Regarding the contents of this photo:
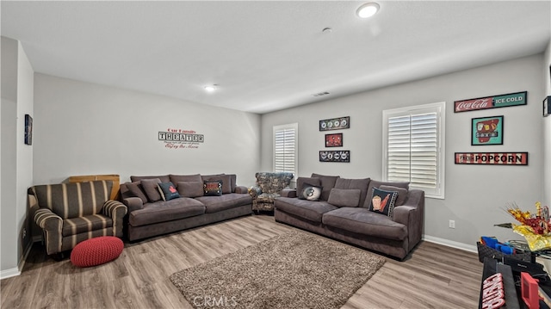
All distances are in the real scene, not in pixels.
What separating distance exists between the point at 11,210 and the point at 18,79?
1.47 m

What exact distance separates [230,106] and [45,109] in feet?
10.9

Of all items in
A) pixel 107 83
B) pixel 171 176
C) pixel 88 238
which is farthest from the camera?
pixel 171 176

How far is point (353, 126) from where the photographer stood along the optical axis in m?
4.52

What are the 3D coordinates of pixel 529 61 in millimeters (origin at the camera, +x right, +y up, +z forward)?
(3171, 1163, 2787)

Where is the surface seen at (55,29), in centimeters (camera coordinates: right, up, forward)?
(-225, 128, 228)

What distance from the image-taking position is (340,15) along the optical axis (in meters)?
2.01

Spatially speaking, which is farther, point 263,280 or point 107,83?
point 107,83

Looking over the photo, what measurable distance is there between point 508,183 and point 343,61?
268cm

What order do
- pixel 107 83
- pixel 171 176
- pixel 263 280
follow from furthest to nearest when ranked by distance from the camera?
pixel 171 176 → pixel 107 83 → pixel 263 280

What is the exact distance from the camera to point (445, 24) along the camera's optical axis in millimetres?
2146

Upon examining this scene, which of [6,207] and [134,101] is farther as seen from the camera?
[134,101]

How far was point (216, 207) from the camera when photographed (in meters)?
4.36

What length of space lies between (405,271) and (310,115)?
3651 millimetres

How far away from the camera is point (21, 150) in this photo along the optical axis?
8.96 ft

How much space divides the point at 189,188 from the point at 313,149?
9.52 ft

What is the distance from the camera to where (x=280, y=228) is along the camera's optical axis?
4.18 metres

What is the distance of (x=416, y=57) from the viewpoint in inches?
112

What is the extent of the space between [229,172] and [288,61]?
3.69 m

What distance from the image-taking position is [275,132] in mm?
6234

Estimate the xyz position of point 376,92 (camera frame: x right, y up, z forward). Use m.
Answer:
(1.89, 1.16, 4.16)

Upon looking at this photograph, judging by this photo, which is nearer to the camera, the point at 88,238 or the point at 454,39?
the point at 454,39

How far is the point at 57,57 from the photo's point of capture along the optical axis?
9.52 ft
